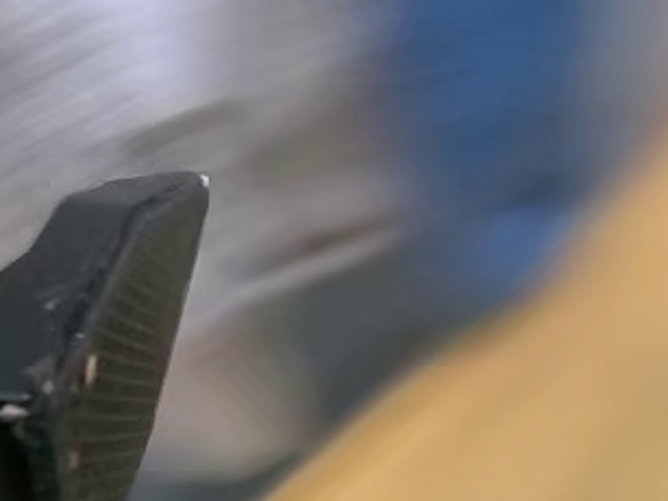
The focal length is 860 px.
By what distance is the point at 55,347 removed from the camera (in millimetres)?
66

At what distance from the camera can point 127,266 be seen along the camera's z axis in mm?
75

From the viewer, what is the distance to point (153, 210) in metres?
0.083

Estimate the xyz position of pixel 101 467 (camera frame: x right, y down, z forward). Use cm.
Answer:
(-1.9, 1.8, 7.4)

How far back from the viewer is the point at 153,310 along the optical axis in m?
0.084

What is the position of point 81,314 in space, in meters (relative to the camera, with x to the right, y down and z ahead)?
(-0.019, 0.005, 0.069)

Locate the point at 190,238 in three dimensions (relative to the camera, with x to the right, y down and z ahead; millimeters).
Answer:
(-16, -1, 97)

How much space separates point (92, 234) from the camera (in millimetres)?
78

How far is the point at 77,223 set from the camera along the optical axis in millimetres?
80

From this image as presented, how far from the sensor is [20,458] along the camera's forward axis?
0.212 feet

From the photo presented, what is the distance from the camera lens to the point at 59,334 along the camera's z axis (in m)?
0.067

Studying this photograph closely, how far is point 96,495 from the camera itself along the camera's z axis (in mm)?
74
